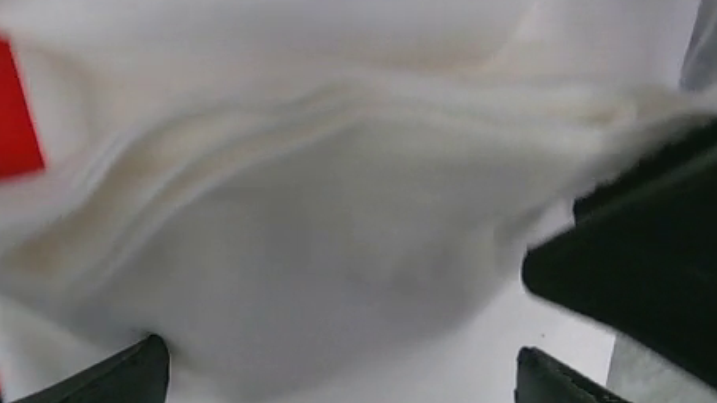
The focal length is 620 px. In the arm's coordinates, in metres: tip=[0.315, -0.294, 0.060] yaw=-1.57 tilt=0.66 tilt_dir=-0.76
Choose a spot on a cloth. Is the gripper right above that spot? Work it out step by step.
Cloth: at (314, 113)
Spot straight below the gripper: (283, 298)
Gap right in the picture: about 0.011 m
Gap up in the picture: about 0.051 m
Picture right, in the arm's axes = (cos(yaw), sin(yaw)) = (cos(-1.57), sin(-1.57)) = (0.001, -1.000)
Picture up, in the arm's axes = (-sin(yaw), cos(yaw)) = (1.000, 0.001)
Move = gap right * picture right + gap up * picture up = 0.011 * (0.001, -1.000) + 0.051 * (1.000, 0.001) = (0.051, -0.011) m
Goal = tip + move = (0.315, -0.294) + (0.051, -0.011) = (0.366, -0.305) m
Length of the move = sqrt(0.051^2 + (-0.011)^2) = 0.052 m
Lined up (within 0.02 m)? 0.052 >= 0.02, so no
